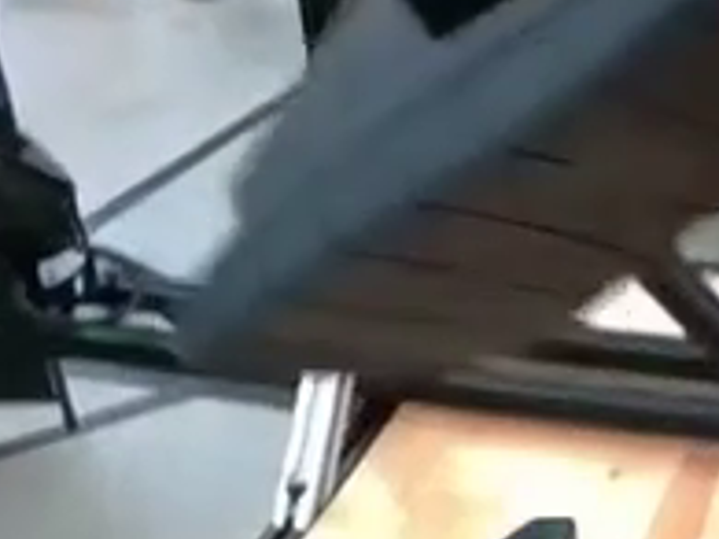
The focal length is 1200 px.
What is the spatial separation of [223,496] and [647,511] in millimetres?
1478

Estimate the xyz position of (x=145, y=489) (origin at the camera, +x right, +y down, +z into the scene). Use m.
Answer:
(-0.323, 0.350, 2.028)

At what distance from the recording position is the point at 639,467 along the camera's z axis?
0.58 m

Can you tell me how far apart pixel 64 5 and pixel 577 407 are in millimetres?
4234

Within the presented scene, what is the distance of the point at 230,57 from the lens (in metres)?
3.95

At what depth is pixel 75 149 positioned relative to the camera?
3.39m

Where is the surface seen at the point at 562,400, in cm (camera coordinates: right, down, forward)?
(10.5, 6.8, 62.2)

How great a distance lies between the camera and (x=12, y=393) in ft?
7.41

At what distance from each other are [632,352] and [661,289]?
0.08m

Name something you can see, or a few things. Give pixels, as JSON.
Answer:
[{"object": "dark tilted sole", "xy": [610, 42]}]

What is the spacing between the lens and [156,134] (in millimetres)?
3407

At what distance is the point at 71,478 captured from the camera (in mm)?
2091

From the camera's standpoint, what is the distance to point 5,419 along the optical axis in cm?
228.5

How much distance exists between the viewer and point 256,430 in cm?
213.1
